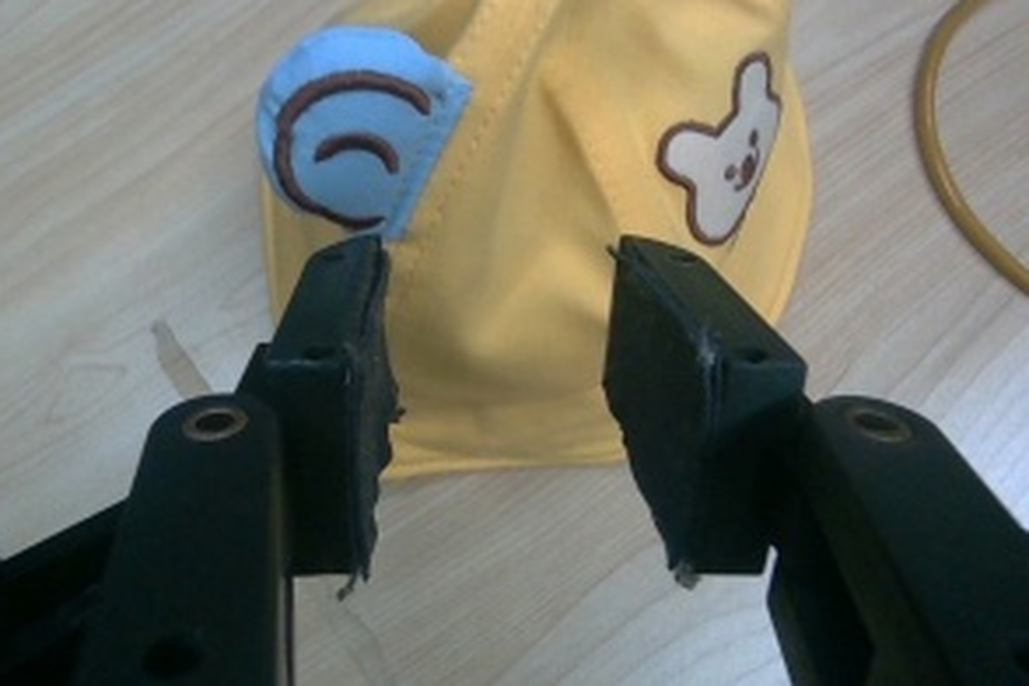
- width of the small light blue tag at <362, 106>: 3.8 cm
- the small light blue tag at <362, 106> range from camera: 14.3 cm
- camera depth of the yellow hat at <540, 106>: 17.6 cm
